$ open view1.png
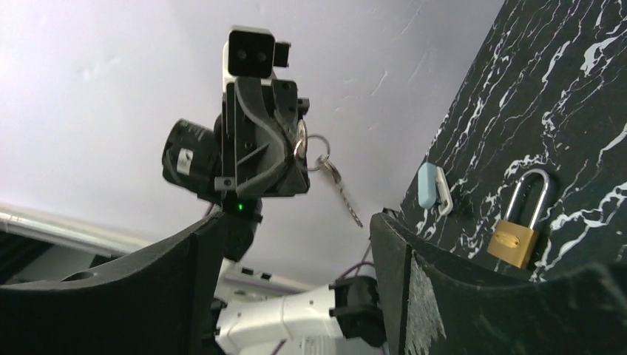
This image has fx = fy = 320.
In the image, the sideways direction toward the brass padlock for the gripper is right.
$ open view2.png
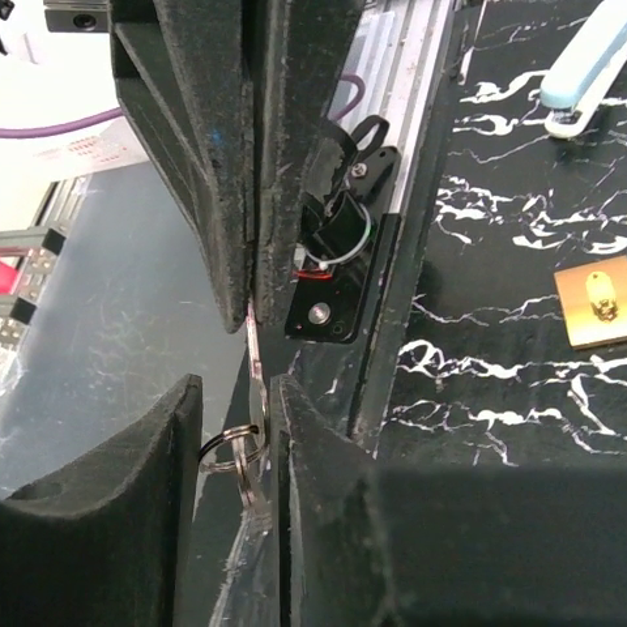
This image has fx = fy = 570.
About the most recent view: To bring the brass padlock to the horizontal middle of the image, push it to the left.
